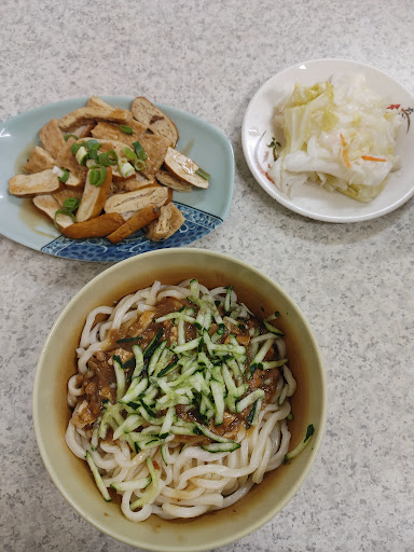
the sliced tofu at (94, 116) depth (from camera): 17.9 in.
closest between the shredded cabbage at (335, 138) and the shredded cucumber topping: The shredded cucumber topping.
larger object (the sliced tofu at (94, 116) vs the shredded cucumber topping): The shredded cucumber topping.
